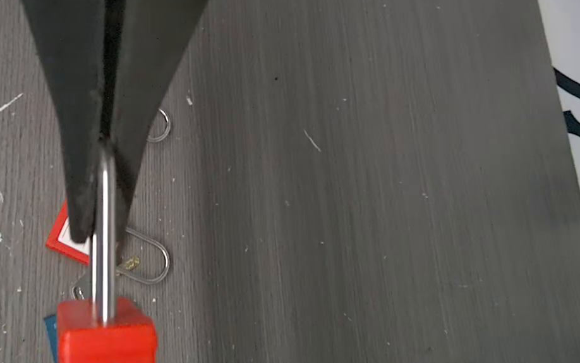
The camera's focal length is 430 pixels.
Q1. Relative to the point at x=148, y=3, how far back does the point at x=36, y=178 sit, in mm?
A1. 179

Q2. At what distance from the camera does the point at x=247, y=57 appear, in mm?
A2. 382

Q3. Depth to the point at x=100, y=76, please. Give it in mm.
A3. 87

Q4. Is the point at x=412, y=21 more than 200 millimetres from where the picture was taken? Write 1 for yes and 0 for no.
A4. 1

